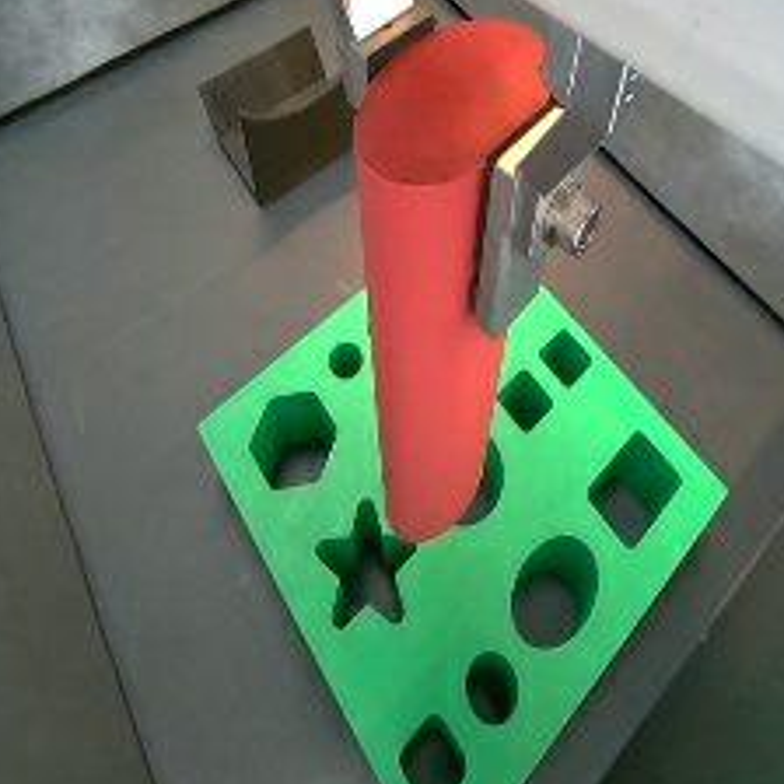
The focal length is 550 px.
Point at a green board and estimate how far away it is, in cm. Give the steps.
Location: (488, 638)
Endpoints: (310, 646), (627, 382)
Apparent size = √((627 - 310)² + (646 - 382)²) = 413 px
Real size ≈ 22.7 cm
Distance from the camera = focal length · real size / apparent size = 550 · 22.7 / 413 = 30.2 cm
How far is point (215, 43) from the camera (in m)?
0.588
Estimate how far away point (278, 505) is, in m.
0.316
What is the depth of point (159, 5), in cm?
57.5
